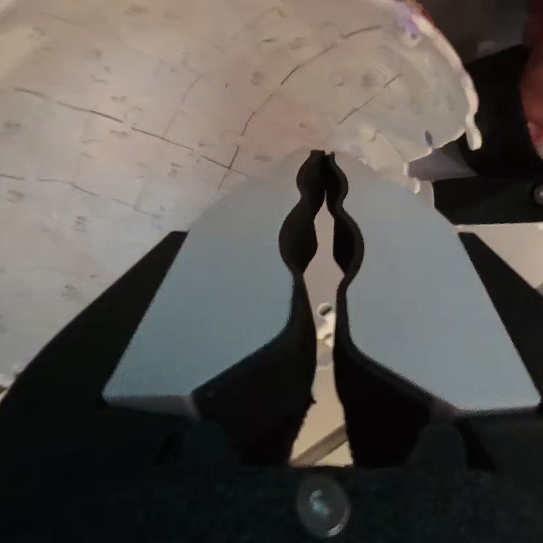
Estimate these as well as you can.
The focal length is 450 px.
Report the point-to-point distance between the surface at [18, 262] and the surface at [191, 328]. 0.075 meters
How far away does the surface at [18, 262] sit from the point where this was shot? 0.130 meters
Let me check the distance from the surface at [536, 188] to the surface at [21, 201]. 0.138 meters
Taking depth into account, what's the distance between the surface at [312, 96] and the surface at [487, 1]? 0.092 meters
Which object, the surface at [295, 246] or the surface at [487, 1], has more distance to the camera? the surface at [487, 1]
What's the camera's distance to the surface at [536, 188]? 0.115 meters
From the camera's point of view, is the surface at [21, 201] or the surface at [191, 328] farther away? the surface at [21, 201]
What's the camera's distance to the surface at [312, 96]? 0.136 meters
